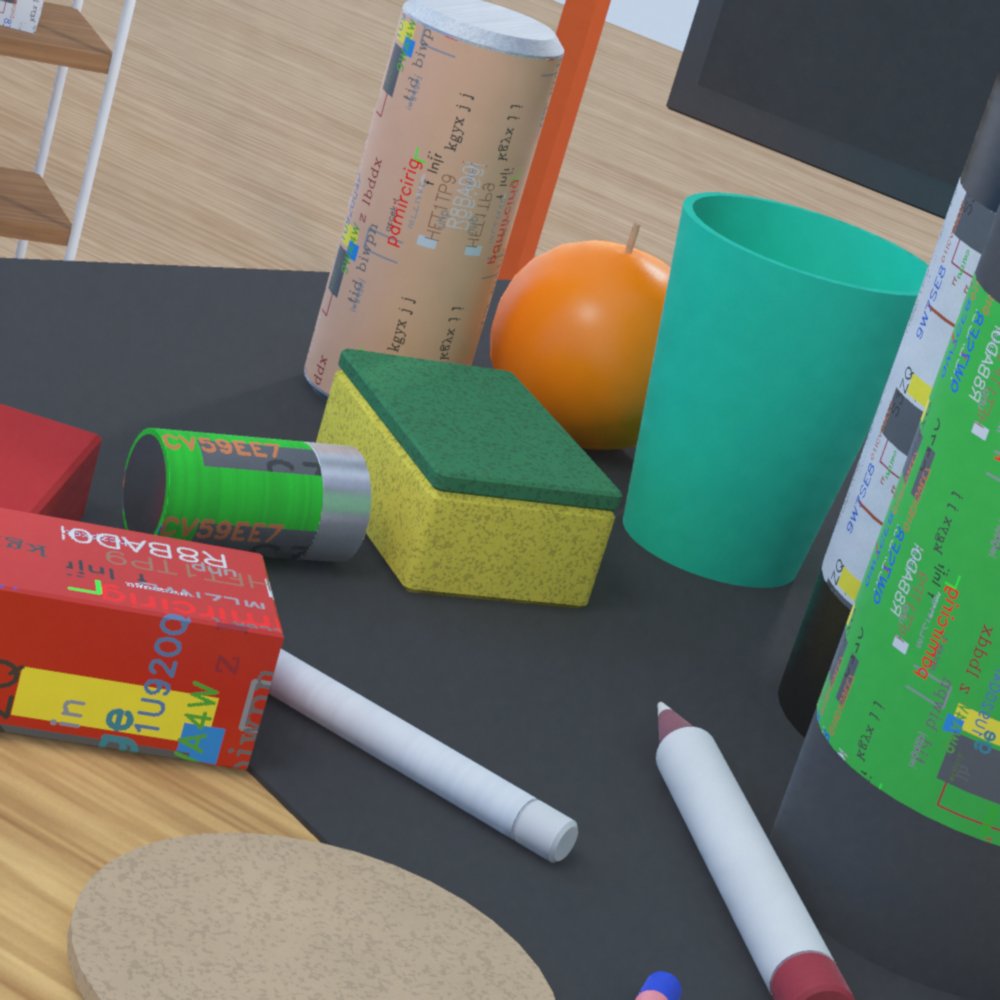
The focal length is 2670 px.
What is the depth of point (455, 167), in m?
0.836
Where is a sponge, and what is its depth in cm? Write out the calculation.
Pixel: (471, 481)
Opposite edges: (368, 468), (619, 503)
Apparent size = √((619 − 368)² + (503 − 468)²) = 253 px
Physical size ≈ 7.5 cm
Distance = focal length × physical size / apparent size = 2670 × 7.5 / 253 = 79.2 cm
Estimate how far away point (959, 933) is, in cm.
62.0
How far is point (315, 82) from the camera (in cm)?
447.7
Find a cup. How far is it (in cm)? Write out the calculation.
Pixel: (762, 383)
Opposite edges: (688, 571), (813, 211)
Apparent size = √((813 − 688)² + (571 − 211)²) = 381 px
Physical size ≈ 12.5 cm
Distance = focal length × physical size / apparent size = 2670 × 12.5 / 381 = 87.6 cm
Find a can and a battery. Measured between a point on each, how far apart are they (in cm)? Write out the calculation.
Can: pixel (436, 185), depth ≈ 83.8 cm
Battery: pixel (248, 493), depth ≈ 72.1 cm
Offset in the image plane ≈ 10.8 cm
Depth offset = 83.8 − 72.1 = 11.7 cm
Total distance = √(offset in the image plane² + depth offset²) = √(10.8² + 11.7²) = 15.9 cm
